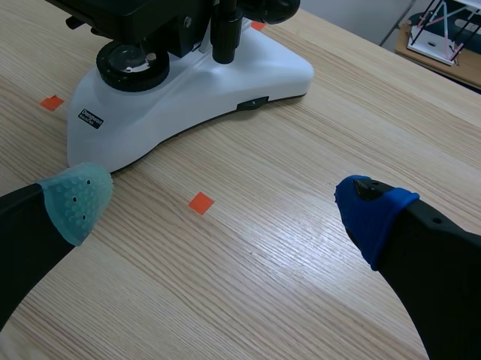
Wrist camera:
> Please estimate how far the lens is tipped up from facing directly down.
29 degrees
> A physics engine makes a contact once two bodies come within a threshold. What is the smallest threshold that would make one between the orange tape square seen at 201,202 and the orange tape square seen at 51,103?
0.195 m
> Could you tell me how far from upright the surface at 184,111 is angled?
3 degrees
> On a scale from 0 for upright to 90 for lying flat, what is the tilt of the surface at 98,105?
67 degrees
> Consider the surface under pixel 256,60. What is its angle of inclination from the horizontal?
13 degrees
